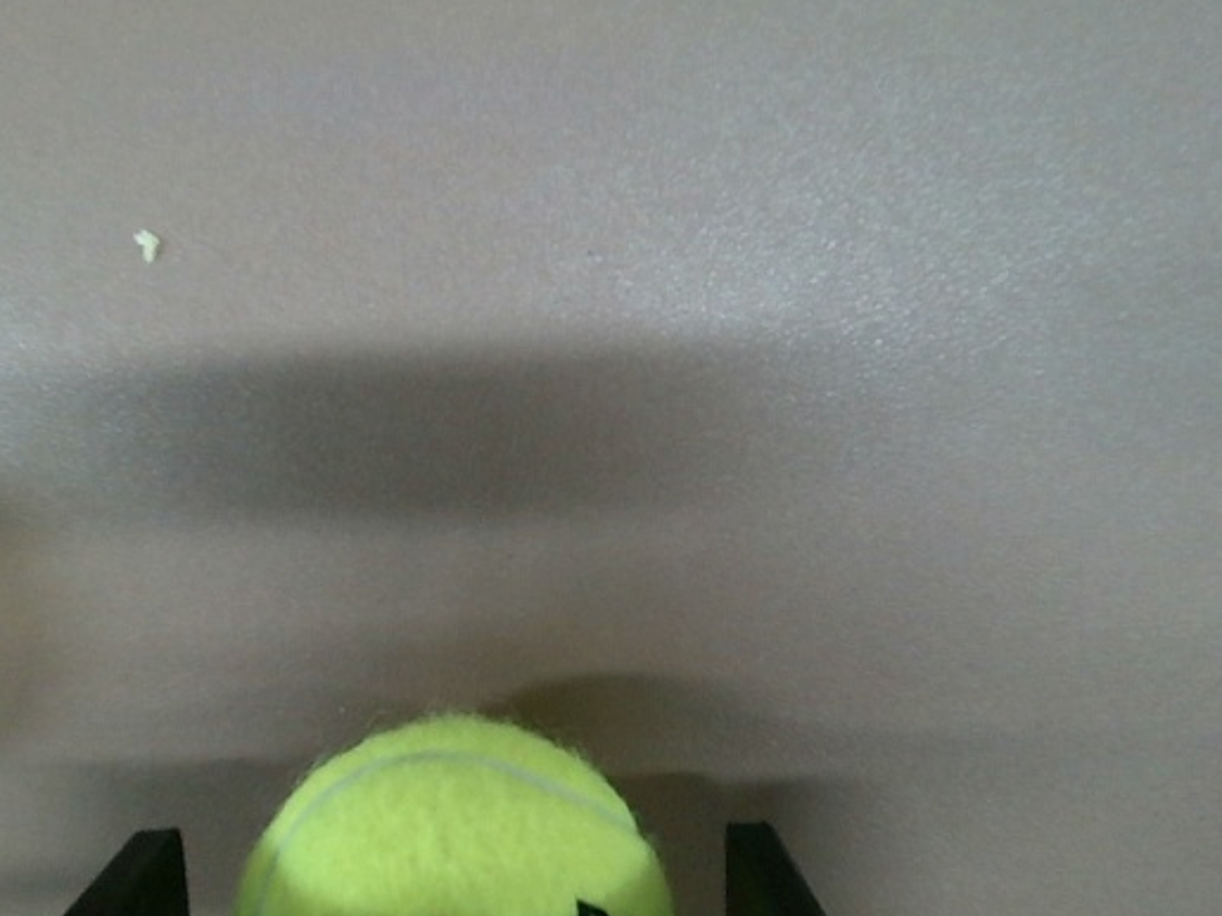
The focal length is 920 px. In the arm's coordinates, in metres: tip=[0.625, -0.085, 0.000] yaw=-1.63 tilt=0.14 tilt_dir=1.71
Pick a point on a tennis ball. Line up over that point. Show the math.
Tennis ball: pixel (456, 914)
Spot straight below the gripper: (457, 848)
Error right in the picture ~ 0.009 m
Error up in the picture ~ 0.015 m (measured parallel to the ground, though from here the point appears below the landing spot)
Picture right, in the arm's axes = (cos(yaw), sin(yaw)) = (cos(-1.63), sin(-1.63)) = (-0.059, -0.998)
Picture up, in the arm's axes = (-sin(yaw), cos(yaw)) = (0.998, -0.059)
Move = error right * picture right + error up * picture up = 0.009 * (-0.059, -0.998) + 0.015 * (0.998, -0.059) = (0.014, -0.010) m
Goal = tip + move = (0.625, -0.085) + (0.014, -0.010) = (0.639, -0.095) m
Length of the move = sqrt(0.014**2 + (-0.010)**2) = 0.017 m
Lined up before the move (within 0.02 m)? 0.017 < 0.02, so yes
